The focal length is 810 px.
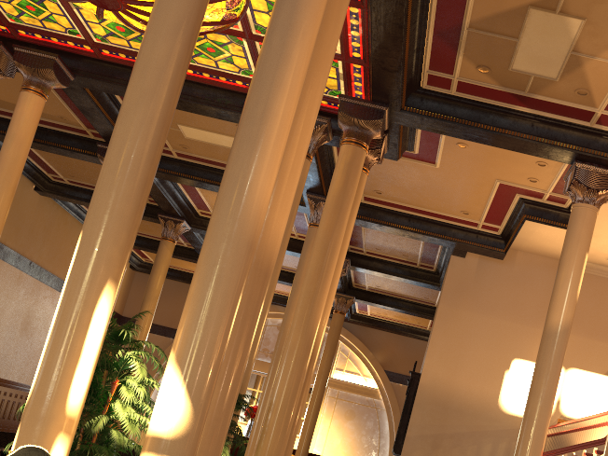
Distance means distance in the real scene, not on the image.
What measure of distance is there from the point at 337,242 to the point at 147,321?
9.62 meters

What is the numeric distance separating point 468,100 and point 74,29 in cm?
554

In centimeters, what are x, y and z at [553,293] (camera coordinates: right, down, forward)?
(328, 83, 1039)

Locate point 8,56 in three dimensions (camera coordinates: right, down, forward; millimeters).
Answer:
(-4247, -2401, 12697)

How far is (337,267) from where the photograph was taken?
1122cm

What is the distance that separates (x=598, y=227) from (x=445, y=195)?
2.72m

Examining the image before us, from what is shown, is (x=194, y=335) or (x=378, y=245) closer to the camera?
(x=194, y=335)

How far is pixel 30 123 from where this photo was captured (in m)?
12.3

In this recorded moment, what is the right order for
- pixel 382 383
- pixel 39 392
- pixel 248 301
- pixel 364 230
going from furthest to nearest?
1. pixel 382 383
2. pixel 364 230
3. pixel 248 301
4. pixel 39 392

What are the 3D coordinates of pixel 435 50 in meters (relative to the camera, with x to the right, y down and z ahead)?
(1.51, -2.04, 9.77)

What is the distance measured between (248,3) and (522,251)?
868cm

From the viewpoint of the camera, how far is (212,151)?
50.4 feet

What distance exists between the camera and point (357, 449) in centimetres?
2606

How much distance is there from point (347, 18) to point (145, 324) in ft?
36.6

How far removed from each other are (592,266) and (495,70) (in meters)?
7.36

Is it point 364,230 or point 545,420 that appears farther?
point 364,230

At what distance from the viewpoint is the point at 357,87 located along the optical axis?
36.7 ft

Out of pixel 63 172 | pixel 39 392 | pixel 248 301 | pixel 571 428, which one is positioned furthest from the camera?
pixel 63 172

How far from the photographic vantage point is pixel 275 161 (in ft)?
18.9

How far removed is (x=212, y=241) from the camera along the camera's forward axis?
5.54m

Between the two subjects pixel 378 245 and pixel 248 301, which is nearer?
pixel 248 301

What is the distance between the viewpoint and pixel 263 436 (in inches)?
387

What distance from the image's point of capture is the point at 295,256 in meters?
21.5
